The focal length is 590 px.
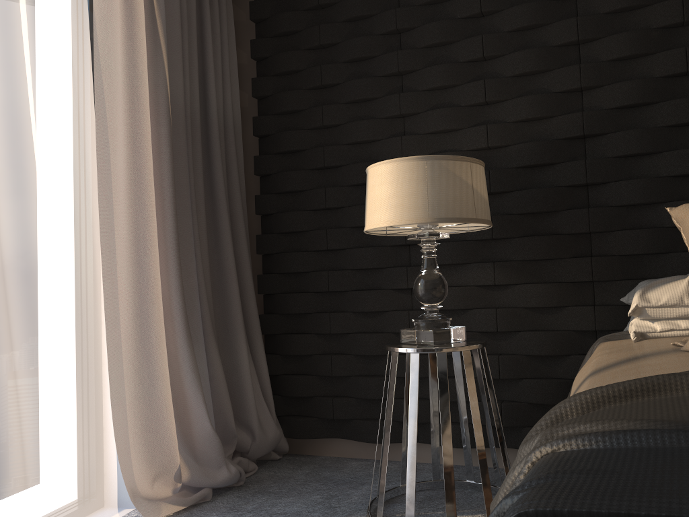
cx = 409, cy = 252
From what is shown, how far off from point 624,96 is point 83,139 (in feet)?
6.66

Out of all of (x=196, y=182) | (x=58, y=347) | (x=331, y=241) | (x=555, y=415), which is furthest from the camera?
(x=331, y=241)

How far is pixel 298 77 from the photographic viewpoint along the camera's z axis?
2939mm

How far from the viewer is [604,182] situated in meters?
2.42

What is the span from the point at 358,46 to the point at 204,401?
1.72m

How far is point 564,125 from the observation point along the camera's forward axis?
2.47 m

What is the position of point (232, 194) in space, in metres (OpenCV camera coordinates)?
(-0.87, -0.28, 2.90)

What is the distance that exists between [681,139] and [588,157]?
0.36 m

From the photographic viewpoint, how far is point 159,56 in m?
2.36

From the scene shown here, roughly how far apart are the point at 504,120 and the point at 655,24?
0.69 m

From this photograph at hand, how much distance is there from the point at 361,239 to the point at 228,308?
68 centimetres

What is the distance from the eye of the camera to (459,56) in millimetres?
2644

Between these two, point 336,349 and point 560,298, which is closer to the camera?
point 560,298

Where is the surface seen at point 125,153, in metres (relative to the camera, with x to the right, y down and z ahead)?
(-1.06, -0.37, 2.21)

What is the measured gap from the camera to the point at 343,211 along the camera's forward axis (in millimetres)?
2822

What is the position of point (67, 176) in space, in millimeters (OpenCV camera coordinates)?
(-1127, -252, 1952)

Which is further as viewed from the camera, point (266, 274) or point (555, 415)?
point (266, 274)

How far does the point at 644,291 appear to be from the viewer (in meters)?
1.94

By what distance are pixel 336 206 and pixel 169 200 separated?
2.55 feet

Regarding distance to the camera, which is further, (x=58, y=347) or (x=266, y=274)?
(x=266, y=274)

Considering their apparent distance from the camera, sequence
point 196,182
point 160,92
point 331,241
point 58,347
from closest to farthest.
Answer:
point 58,347, point 160,92, point 196,182, point 331,241

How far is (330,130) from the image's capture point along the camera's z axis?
9.45 ft

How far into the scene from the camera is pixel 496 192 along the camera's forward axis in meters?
2.55
